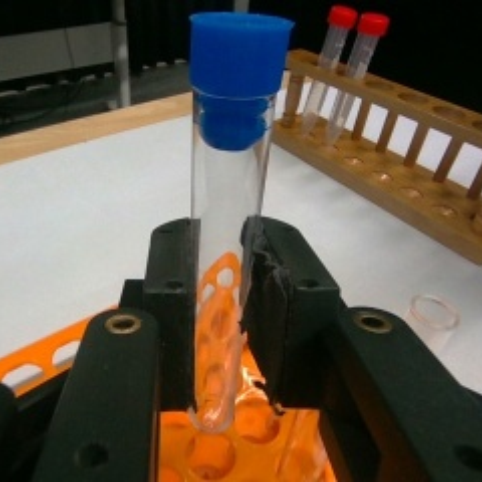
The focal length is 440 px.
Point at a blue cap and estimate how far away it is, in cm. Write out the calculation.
Pixel: (239, 77)
Endpoints: (191, 78), (280, 84)
Apparent span = √((280 − 191)² + (84 − 78)²) = 89 px
True span ≈ 1.2 cm
Depth = focal length × true span ÷ apparent span = 440 × 1.2 ÷ 89 = 5.9 cm
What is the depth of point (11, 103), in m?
2.062
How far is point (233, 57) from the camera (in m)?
0.056
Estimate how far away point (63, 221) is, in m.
0.343
